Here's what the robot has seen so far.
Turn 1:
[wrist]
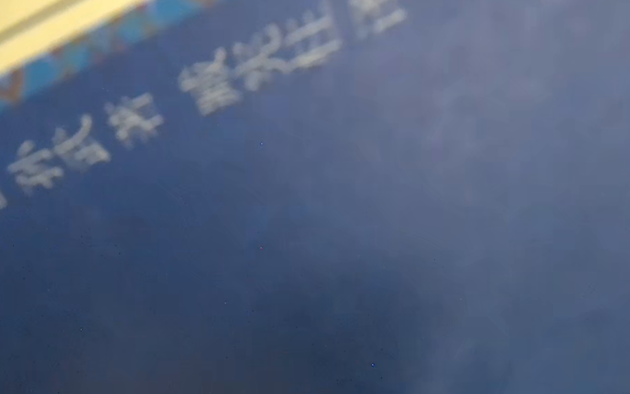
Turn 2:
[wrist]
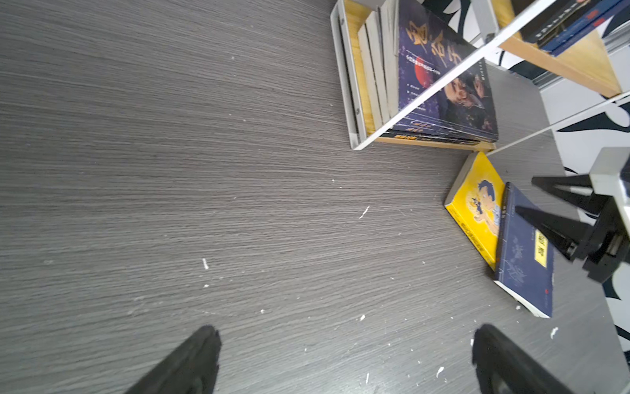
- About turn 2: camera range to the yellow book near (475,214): 40.9 centimeters
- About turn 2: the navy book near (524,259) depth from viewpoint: 41.9 centimeters
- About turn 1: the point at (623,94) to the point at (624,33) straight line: 0.6 centimeters
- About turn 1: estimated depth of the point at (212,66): 4.6 centimeters
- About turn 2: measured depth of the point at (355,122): 36.0 centimeters
